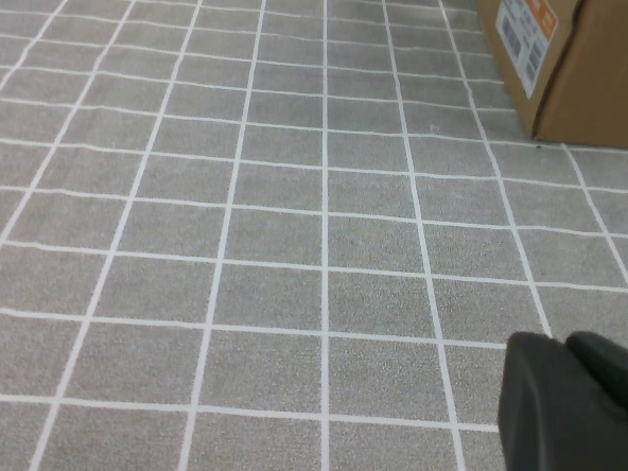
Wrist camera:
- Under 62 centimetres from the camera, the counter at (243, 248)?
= Yep
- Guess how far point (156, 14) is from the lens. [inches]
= 19.1
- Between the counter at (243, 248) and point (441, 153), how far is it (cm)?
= 14.2
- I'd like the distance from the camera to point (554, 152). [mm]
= 388
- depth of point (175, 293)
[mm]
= 278
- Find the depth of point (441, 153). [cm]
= 37.8
